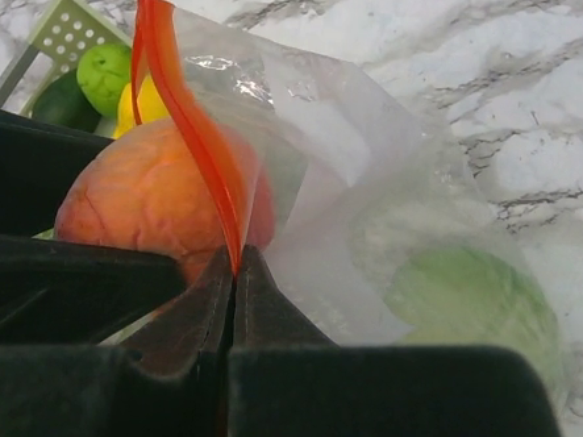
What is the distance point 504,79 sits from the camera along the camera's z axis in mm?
372

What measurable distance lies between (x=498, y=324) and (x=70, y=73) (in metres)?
0.440

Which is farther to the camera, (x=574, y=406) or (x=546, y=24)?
(x=546, y=24)

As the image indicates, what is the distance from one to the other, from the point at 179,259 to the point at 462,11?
342 millimetres

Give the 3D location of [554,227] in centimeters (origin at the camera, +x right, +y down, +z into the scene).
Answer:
(17.0, 0.5, 34.4)

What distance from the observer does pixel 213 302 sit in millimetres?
101

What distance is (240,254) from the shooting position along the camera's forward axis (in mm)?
132

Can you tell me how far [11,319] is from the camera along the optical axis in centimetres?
12.3

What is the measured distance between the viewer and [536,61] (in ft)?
1.200

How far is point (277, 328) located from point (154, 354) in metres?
0.022

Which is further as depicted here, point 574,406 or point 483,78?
point 483,78

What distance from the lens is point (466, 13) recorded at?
39.2cm

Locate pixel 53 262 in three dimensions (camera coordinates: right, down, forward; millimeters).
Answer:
(-58, 11, 123)

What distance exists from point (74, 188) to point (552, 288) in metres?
0.301

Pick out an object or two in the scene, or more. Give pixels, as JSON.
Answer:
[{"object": "bag", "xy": [363, 174]}]

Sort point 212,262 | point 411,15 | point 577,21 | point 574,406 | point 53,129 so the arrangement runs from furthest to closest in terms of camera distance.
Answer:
1. point 411,15
2. point 577,21
3. point 574,406
4. point 53,129
5. point 212,262

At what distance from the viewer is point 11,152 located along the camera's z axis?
16.7cm

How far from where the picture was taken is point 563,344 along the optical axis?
1.083 ft
